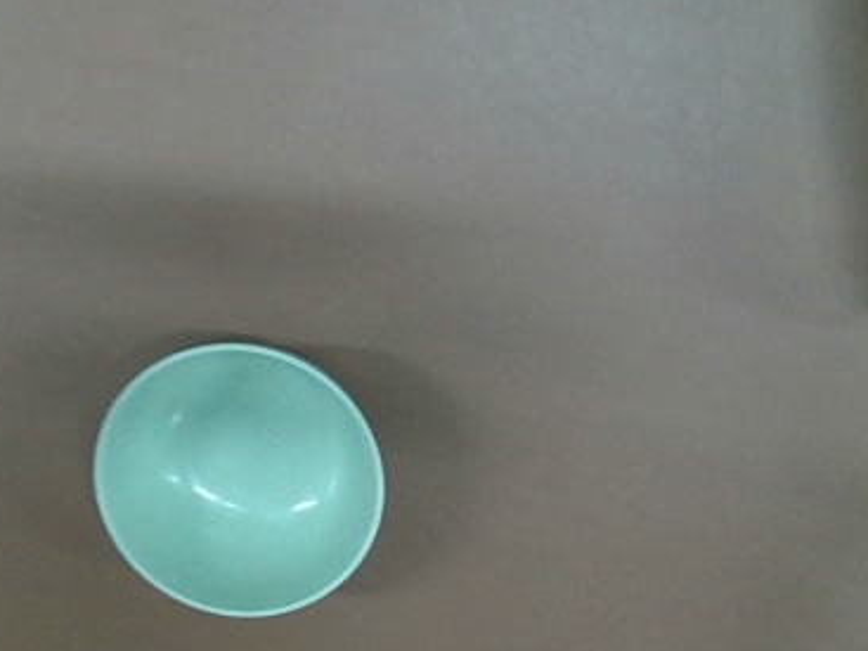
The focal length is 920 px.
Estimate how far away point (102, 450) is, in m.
0.429
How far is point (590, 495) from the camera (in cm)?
46.4
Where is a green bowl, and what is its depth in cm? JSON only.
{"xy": [240, 474], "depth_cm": 47.4}
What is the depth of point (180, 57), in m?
0.431
